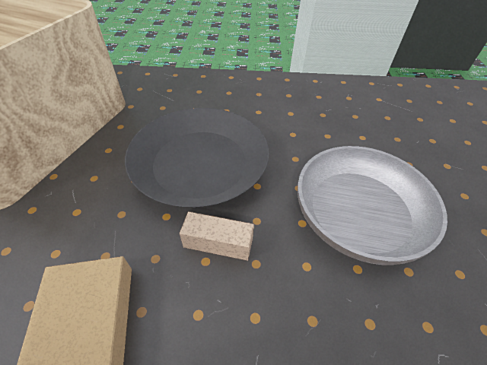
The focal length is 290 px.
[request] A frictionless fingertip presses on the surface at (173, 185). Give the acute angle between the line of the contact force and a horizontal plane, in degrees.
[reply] 90
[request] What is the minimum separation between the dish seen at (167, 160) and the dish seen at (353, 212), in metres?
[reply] 0.034
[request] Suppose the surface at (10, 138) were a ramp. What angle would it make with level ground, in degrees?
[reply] 90
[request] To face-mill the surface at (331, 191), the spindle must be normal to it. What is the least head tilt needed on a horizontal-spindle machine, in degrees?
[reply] 90
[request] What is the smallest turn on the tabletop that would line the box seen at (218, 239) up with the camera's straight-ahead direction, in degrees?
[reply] 80
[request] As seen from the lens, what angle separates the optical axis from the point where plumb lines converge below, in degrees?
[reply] 40
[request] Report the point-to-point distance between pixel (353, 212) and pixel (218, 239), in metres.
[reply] 0.136
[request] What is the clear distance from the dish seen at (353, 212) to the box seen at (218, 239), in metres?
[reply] 0.046
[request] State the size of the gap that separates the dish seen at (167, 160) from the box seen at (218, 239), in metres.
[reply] 0.006
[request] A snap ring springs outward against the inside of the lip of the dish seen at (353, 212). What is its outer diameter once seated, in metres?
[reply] 0.124
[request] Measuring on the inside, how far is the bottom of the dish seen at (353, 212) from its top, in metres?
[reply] 0.023
